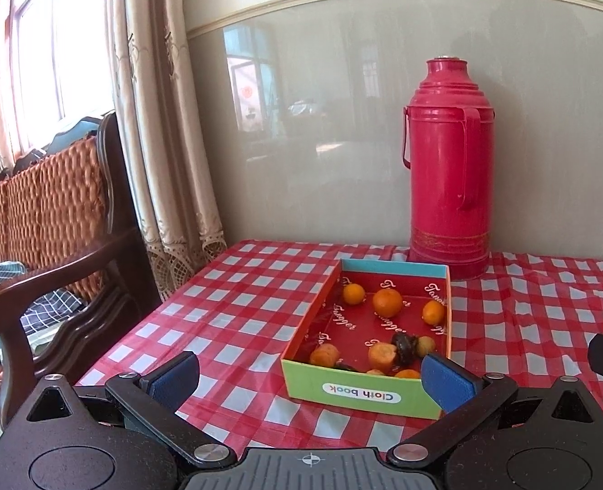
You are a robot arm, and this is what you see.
Relative to the camera, is the box at 360,393 farther off than the spot at 551,312? (Y/N)
Answer: N.
Relative to the camera, is the spot at 520,160 farther off than the spot at 62,232? (Y/N)
Answer: N.
Relative to the camera, is the spot at 81,374 farther off than the spot at 258,306? (Y/N)
Answer: Y.
Relative to the camera, is the spot at 235,150 farther off than the spot at 522,242? (Y/N)
Answer: Y.
Find the distance between the box at 360,393 and the spot at 520,160. In centimetres, please. Tell me briefly.
Answer: I get 53.4 cm.
